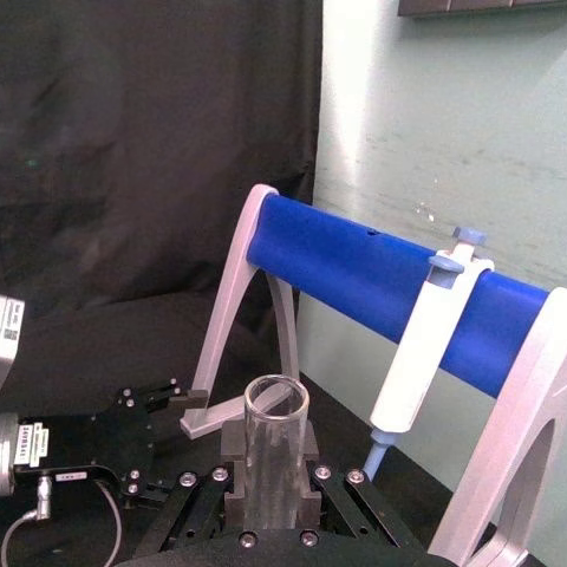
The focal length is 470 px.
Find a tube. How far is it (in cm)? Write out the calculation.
Pixel: (275, 398)
Opposite edges: (245, 451), (301, 452)
Span in pixels = √((301 − 245)² + (452 − 451)²) = 56 px
Physical span ≈ 1.6 cm
Depth = focal length × physical span / span in pixels = 470 × 1.6 / 56 = 13.4 cm
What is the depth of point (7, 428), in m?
0.33
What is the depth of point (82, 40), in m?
0.61
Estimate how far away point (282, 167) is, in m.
0.84
